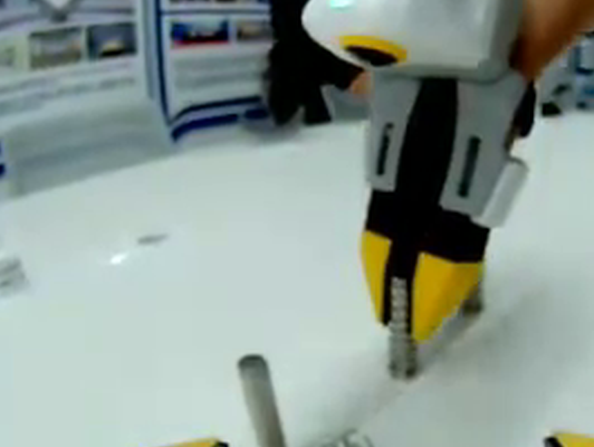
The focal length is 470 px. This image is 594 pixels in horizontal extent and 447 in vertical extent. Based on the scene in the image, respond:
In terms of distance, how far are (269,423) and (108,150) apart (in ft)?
3.40

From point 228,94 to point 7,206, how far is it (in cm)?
181.8

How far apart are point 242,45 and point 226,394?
2.49m

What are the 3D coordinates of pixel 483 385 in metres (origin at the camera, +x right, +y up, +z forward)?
(0.093, -0.084, 0.218)

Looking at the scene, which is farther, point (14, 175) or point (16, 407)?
point (14, 175)

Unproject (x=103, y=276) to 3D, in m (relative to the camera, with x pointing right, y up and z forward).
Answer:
(-0.184, -0.048, 0.420)

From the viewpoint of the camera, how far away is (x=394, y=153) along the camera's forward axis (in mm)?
225

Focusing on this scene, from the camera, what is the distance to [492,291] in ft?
1.02

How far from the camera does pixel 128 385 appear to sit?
25.4cm

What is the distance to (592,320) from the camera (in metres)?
0.25

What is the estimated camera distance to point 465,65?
0.556 ft

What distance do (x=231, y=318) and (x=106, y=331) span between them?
0.311 ft

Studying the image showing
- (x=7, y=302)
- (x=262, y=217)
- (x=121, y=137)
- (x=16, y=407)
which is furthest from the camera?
(x=121, y=137)

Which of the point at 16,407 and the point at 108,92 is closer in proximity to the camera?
the point at 16,407

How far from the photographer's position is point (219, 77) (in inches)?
95.42

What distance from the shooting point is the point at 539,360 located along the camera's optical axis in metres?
0.23

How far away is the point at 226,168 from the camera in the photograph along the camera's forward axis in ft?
2.87

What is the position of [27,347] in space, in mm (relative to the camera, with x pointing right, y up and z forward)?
(-201, -88, 300)

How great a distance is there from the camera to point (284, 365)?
0.858 ft

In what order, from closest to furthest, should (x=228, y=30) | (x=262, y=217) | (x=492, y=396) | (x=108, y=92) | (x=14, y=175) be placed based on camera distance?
(x=492, y=396)
(x=262, y=217)
(x=14, y=175)
(x=108, y=92)
(x=228, y=30)

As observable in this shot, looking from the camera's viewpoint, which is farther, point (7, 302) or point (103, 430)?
point (7, 302)

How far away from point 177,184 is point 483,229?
65.4cm

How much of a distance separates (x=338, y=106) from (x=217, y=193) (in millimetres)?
930
